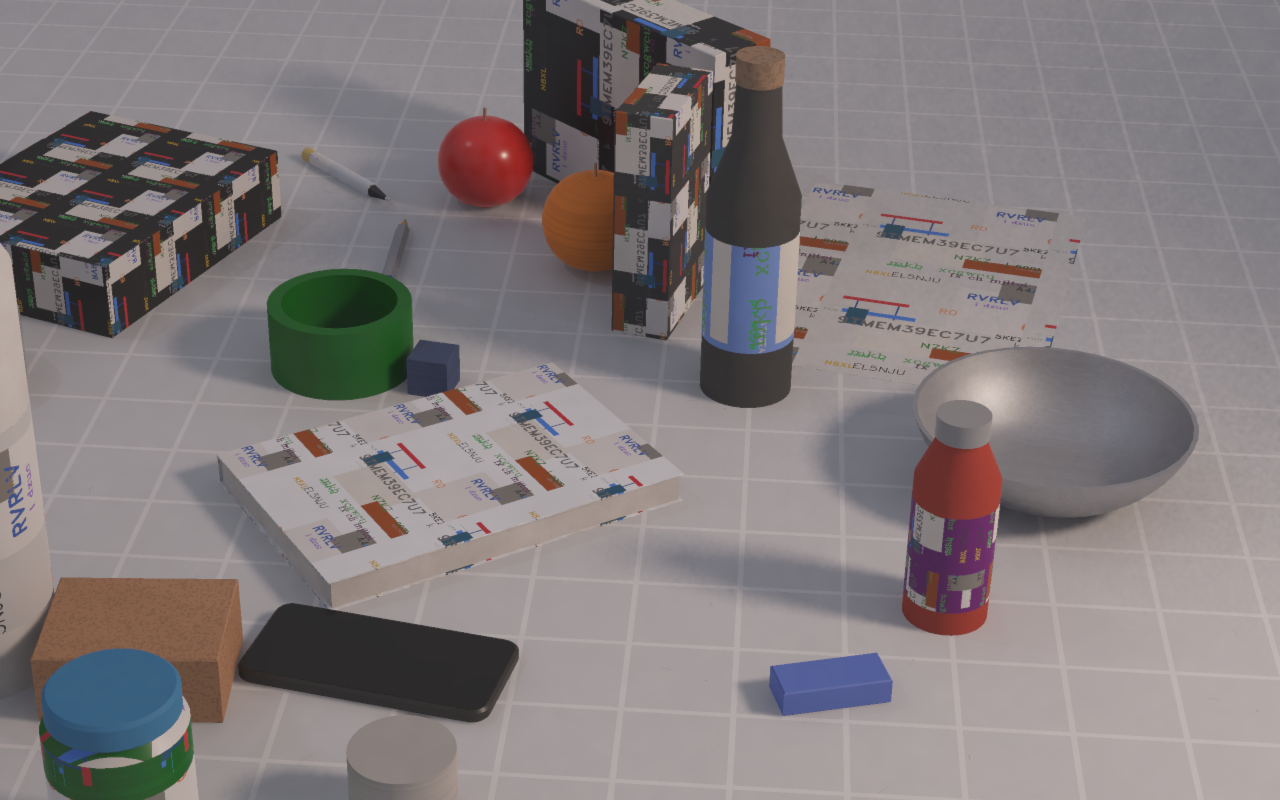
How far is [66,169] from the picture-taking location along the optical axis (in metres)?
1.675

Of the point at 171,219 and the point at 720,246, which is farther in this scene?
the point at 171,219

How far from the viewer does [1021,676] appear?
1258 millimetres

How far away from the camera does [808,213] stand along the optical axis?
1762mm

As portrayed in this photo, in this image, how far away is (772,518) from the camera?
4.562 ft

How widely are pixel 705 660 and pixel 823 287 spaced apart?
45.9 cm

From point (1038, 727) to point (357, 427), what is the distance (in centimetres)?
46.7

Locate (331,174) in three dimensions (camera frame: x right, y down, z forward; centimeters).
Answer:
(-23.9, -17.5, 179.9)

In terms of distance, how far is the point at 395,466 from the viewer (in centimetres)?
139.7

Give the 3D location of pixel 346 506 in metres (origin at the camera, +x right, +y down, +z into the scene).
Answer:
(-0.171, 0.062, 1.357)

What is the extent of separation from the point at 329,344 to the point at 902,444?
1.213ft

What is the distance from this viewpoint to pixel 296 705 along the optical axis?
122.4 centimetres

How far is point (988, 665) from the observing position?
1.266m

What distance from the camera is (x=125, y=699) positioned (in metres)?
1.057

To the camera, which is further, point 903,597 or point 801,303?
point 801,303

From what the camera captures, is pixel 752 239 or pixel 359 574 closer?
pixel 359 574

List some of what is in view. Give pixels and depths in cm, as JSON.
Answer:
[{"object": "book", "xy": [445, 483], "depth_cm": 138.1}]

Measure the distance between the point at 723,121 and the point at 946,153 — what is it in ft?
0.951
